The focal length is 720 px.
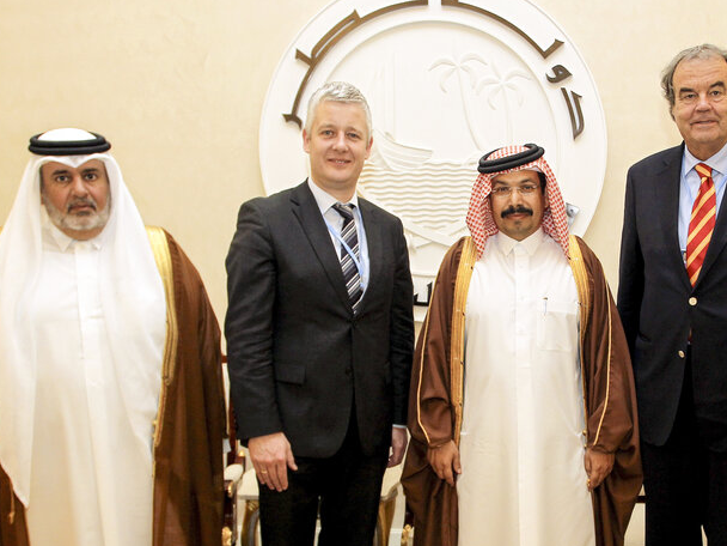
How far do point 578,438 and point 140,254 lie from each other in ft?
4.95

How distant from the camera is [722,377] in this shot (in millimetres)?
2163

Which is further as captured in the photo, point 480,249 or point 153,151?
point 153,151

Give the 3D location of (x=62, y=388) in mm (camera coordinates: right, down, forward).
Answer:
(-920, 354, 2238)

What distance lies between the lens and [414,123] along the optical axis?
355cm

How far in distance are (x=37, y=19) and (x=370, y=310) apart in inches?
101

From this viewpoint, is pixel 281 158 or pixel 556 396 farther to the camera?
pixel 281 158

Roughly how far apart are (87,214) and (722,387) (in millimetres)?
2031

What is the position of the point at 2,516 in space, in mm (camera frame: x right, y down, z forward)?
(-1117, 755, 2271)

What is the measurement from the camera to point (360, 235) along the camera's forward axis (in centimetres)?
234

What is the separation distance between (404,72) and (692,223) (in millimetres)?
1755

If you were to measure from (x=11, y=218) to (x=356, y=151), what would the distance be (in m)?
1.10

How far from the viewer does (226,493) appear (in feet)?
8.77

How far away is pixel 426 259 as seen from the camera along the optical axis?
3.58m

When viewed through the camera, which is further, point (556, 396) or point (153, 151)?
point (153, 151)

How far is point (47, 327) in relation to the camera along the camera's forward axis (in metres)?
2.24

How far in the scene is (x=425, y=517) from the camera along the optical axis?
2396mm

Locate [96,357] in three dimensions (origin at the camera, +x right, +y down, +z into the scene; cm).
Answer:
(-82, 26, 225)

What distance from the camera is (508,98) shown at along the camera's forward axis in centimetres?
352

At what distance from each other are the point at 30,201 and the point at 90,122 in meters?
1.53

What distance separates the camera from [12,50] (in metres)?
3.66
